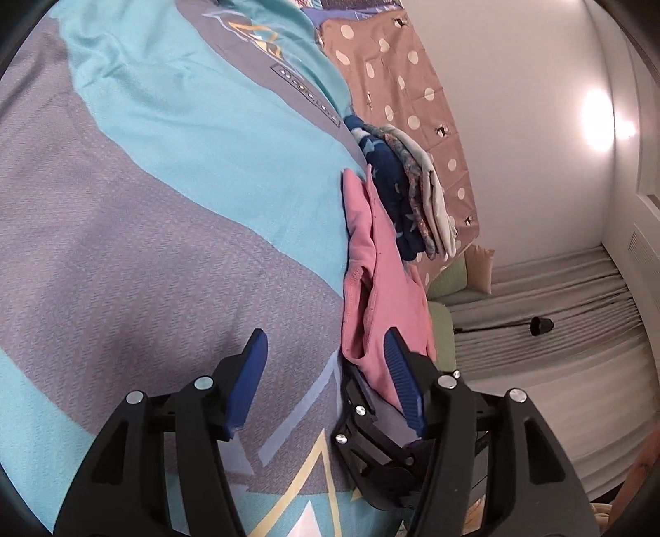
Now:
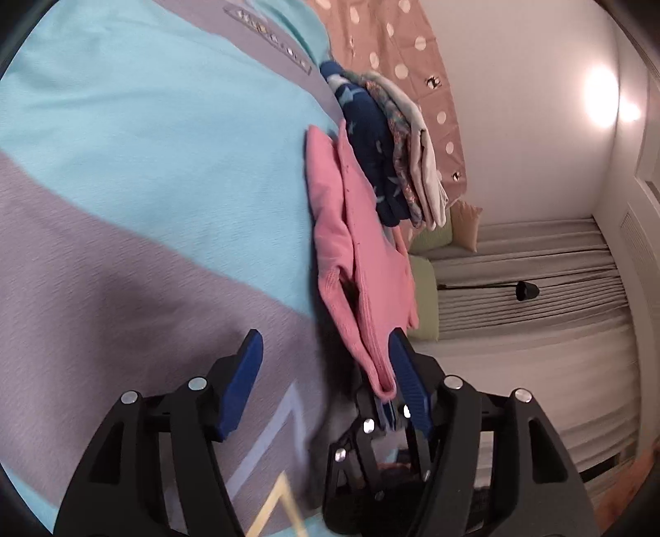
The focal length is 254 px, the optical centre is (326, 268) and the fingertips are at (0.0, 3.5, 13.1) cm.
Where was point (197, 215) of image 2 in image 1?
[273, 219]
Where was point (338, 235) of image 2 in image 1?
[366, 246]
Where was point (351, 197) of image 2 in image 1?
[377, 222]
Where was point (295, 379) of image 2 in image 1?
[336, 349]
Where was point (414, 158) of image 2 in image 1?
[426, 195]
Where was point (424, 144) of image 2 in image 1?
[433, 183]
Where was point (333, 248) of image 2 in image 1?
[361, 254]
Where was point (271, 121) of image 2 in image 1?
[317, 163]
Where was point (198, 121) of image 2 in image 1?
[270, 156]
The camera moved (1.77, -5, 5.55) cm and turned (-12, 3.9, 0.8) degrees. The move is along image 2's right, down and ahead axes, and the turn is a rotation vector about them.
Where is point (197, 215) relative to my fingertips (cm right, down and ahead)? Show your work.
In image 1: (273, 219)
Lens distortion: large, but it has little effect on this depth
Corrected for the turn = (273, 219) rotated by (12, -3.9, -0.8) degrees = (249, 160)
Shift in y = 160 - 215 = -55 px
Pixels from centre = 160 - 268 = -108 px
Depth = (focal length · move down - pixels from centre · move ahead) / shift = (254 · (-5) - (-108) · 5.55) / (-55) = (-1270 - (-599.4)) / (-55) = -670.6 / (-55) = 12.2 cm
Right of the camera ≈ -6.9 cm
Down from the camera ≈ -2.8 cm
Offset = (right, down, depth) - fingertips = (-6.9, -2.8, 12.2) - (0.0, 3.5, 13.1) = (-6.9, -6.3, -0.9) cm
Between the fingers? no
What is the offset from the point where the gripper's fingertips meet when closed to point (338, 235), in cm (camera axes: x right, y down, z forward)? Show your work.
In image 1: (366, 246)
Lens distortion: small
Corrected for the turn = (366, 246) rotated by (12, -3.9, -0.8) degrees = (349, 191)
Shift in y = 191 - 235 = -44 px
Pixels from centre = 191 - 268 = -77 px
Depth = (focal length · move down - pixels from centre · move ahead) / shift = (254 · (-5) - (-77) · 5.55) / (-44) = (-1270 - (-427.35)) / (-44) = -842.65 / (-44) = 19.2 cm
Right of the camera = (x - centre x) · depth / focal length = (338 - 326) · 19.2 / 254 = 0.9 cm
Down from the camera = (y - centre y) · depth / focal length = (235 - 268) · 19.2 / 254 = -2.5 cm
Offset = (right, down, depth) - fingertips = (0.9, -2.5, 19.2) - (0.0, 3.5, 13.1) = (0.9, -6.0, 6.1) cm
Between the fingers? no
